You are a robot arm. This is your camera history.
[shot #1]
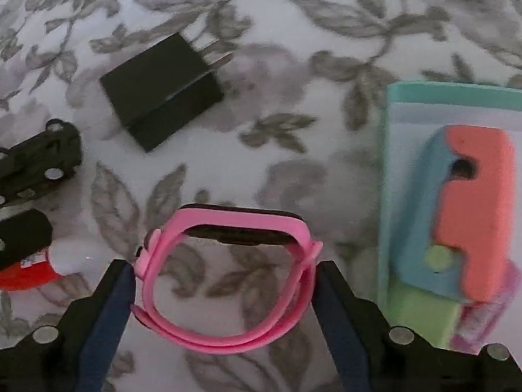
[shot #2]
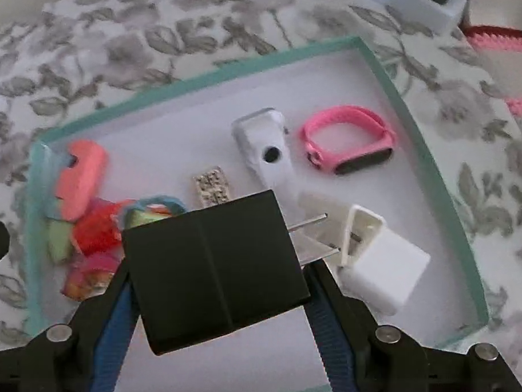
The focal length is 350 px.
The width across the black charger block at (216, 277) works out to 5.0 centimetres.
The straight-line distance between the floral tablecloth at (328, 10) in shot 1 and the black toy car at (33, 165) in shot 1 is 18.9 centimetres.
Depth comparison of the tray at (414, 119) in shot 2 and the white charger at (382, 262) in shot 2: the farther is the tray.
